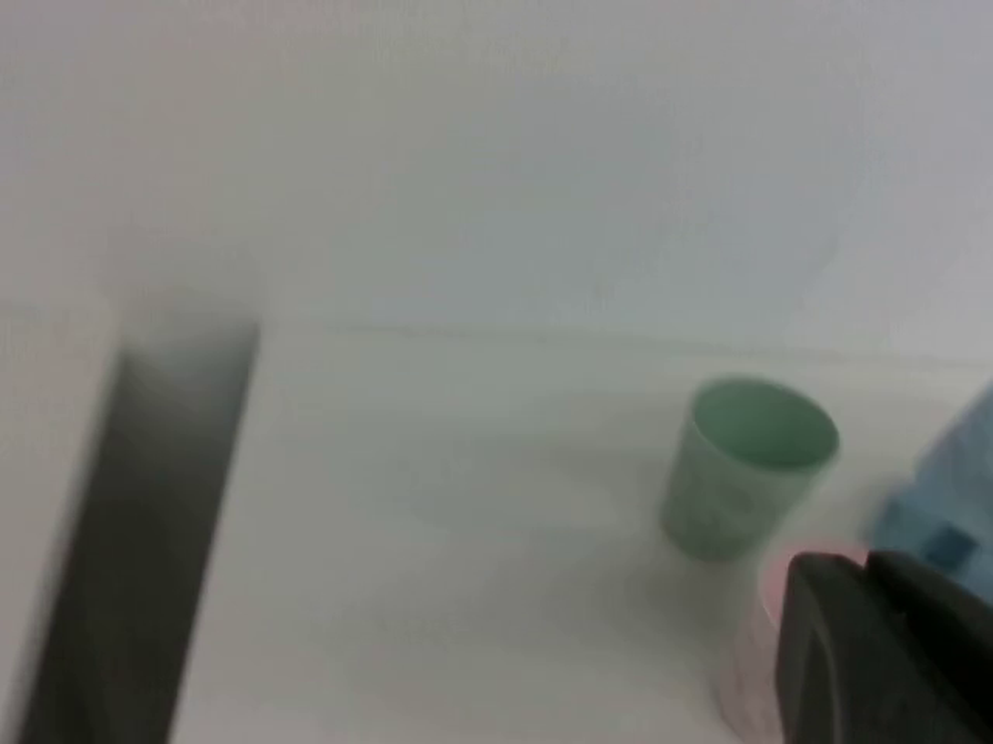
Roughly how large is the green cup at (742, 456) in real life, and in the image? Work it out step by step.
True size ≈ 10.7 cm
Endpoints: (676, 545), (791, 391)
Size in pixels = √((791 − 676)² + (545 − 391)²) = 192 px
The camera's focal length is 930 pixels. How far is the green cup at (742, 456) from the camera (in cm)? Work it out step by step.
Depth = focal length × true size / size in pixels = 930 × 10.7 / 192 = 51.8 cm
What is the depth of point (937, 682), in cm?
8.1
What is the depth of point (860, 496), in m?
0.59
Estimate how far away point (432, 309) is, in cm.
64.5
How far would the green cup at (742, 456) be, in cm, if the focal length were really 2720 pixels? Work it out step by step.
Depth = focal length × true size / size in pixels = 2720 × 10.7 / 192 = 151.6 cm
